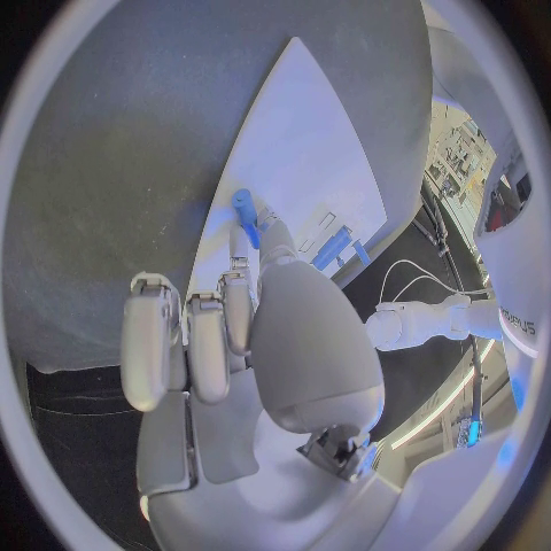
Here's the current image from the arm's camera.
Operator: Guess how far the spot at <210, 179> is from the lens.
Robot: Roughly 9.4 cm from the viewpoint.
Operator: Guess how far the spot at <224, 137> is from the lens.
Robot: Roughly 7.7 cm from the viewpoint.
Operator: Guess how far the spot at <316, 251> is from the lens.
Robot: Roughly 20.7 cm from the viewpoint.
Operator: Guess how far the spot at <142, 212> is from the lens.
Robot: Roughly 8.2 cm from the viewpoint.
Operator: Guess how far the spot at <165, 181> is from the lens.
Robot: Roughly 7.8 cm from the viewpoint.
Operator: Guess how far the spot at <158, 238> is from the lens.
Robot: Roughly 10.3 cm from the viewpoint.
